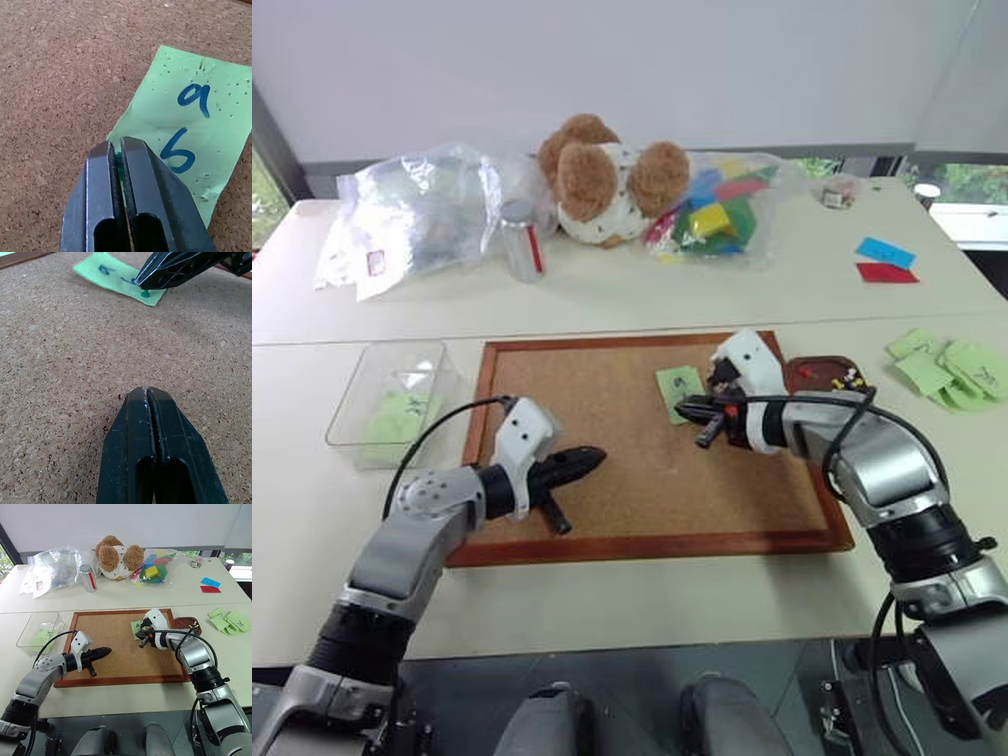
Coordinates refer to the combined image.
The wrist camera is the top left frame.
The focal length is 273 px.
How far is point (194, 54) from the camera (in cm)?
14.0
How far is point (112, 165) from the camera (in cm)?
8.2
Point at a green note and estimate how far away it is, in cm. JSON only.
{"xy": [194, 128], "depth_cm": 12.3}
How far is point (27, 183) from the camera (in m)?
0.123
